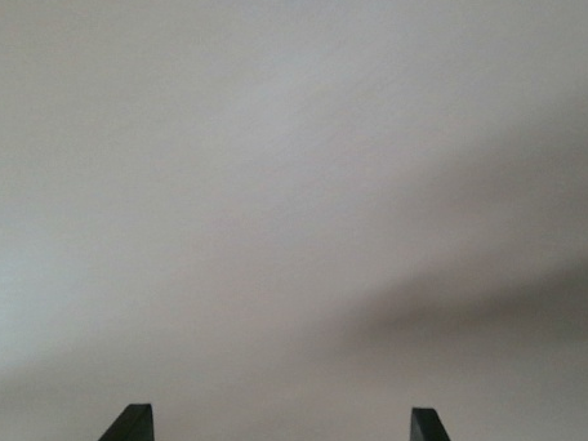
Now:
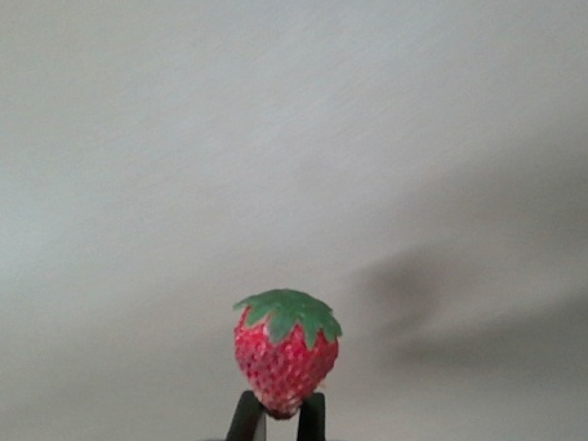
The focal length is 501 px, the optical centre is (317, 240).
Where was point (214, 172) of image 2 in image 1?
[298, 234]
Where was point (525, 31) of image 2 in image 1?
[582, 121]
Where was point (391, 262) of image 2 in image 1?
[460, 313]
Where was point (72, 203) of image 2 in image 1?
[163, 259]
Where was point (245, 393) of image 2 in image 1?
on the gripper
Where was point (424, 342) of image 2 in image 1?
[489, 381]
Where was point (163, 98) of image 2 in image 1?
[251, 170]
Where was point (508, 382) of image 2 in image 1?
[564, 415]
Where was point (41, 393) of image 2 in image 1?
hidden
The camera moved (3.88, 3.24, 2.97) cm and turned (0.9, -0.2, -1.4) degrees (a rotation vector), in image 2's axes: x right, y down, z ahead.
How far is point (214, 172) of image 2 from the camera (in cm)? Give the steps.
In image 1: (298, 234)
Lens distortion: small
Corrected for the turn = (298, 234) rotated by (-0.9, 0.2, 1.4) degrees = (300, 241)
Parallax in x = 300 - 214 = 86 px
Pixels from centre = 300 - 317 = -17 px
Depth = (focal length * move right - pixels from centre * move ahead) / parallax = (501 * 3.88 - (-17) * 2.97) / 86 = (1943.88 - (-50.49)) / 86 = 1994.37 / 86 = 23.2 cm
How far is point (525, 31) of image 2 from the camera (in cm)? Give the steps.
In image 1: (582, 121)
Lens distortion: small
Corrected for the turn = (582, 121) rotated by (-0.9, 0.2, 1.4) degrees = (586, 136)
Parallax in y = 136 - 31 = 105 px
Pixels from centre = 136 - 240 = -104 px
Depth = (focal length * move down - pixels from centre * move ahead) / parallax = (501 * 3.24 - (-104) * 2.97) / 105 = (1623.24 - (-308.88)) / 105 = 1932.12 / 105 = 18.4 cm
